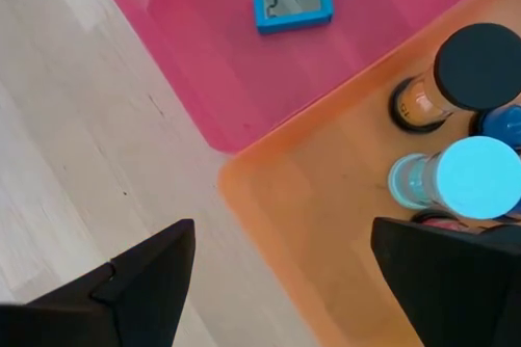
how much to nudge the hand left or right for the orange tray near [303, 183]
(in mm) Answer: 28 millimetres right
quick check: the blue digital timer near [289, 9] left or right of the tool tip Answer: right
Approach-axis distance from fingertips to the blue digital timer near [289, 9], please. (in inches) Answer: 8.3 inches
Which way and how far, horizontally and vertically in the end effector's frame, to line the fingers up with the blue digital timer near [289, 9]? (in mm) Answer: 16 millimetres right / 87 millimetres up
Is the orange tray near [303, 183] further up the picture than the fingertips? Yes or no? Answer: yes
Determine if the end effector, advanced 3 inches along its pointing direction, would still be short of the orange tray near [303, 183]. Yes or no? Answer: yes
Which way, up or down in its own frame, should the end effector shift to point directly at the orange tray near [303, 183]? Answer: down
